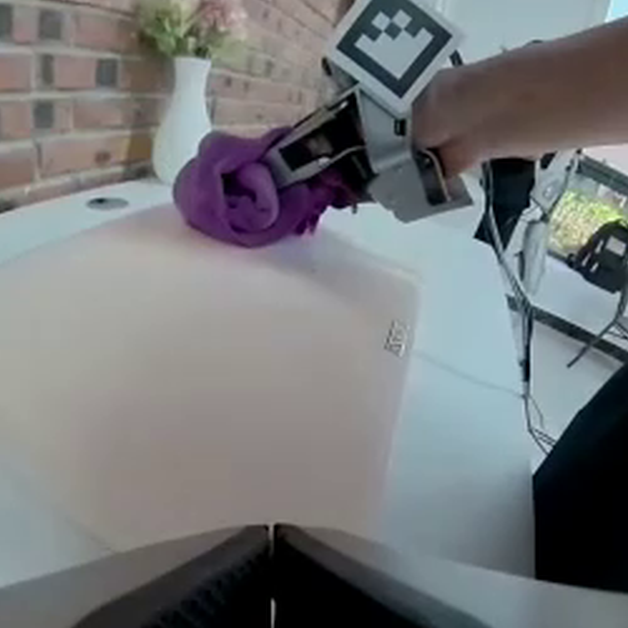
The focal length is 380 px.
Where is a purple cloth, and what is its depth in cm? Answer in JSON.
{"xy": [224, 189], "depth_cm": 27.4}
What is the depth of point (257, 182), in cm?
26.6
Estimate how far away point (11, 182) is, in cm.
42.1
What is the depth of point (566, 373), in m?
1.940
